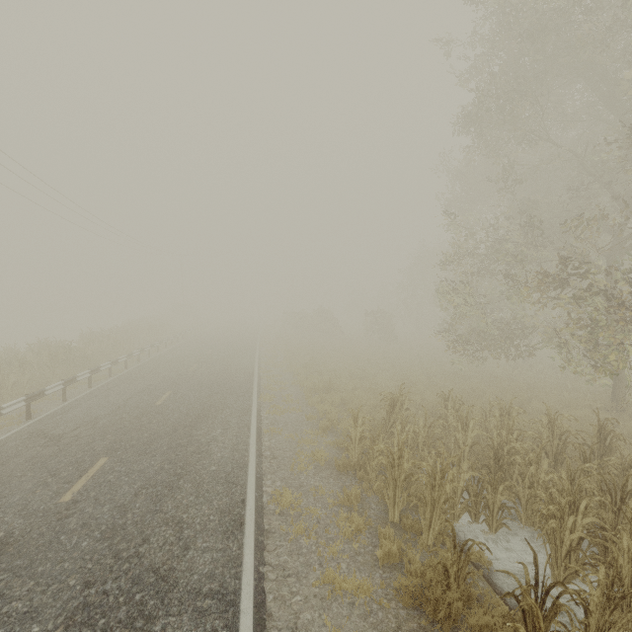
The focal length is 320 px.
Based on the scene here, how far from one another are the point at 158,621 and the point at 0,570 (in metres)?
2.72

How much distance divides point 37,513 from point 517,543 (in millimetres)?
9147

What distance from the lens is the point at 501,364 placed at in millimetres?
21422

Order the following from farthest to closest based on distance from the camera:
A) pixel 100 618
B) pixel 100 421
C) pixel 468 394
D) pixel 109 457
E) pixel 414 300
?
1. pixel 414 300
2. pixel 468 394
3. pixel 100 421
4. pixel 109 457
5. pixel 100 618

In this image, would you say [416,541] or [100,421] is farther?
[100,421]

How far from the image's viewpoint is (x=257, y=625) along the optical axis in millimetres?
4086

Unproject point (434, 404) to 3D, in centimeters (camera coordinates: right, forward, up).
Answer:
(471, 1252, -350)

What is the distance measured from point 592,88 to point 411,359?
638 inches

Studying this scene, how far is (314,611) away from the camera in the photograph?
14.4 ft

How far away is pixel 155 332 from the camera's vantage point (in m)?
29.9

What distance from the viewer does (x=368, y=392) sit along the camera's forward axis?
14.3 m

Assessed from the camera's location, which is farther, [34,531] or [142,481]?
[142,481]

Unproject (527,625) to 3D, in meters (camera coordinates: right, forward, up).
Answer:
(2.47, 3.68, -3.61)

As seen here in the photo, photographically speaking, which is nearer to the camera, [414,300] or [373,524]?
[373,524]

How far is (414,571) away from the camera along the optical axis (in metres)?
4.93

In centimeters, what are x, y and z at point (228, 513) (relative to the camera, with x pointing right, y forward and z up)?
(-169, 610, -382)

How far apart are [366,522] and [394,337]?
25.9 metres

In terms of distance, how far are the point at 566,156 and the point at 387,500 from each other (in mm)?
20099

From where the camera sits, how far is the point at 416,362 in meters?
20.4

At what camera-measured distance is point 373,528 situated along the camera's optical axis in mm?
6023

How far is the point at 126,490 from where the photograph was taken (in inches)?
262

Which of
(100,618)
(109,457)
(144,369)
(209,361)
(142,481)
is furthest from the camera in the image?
(209,361)
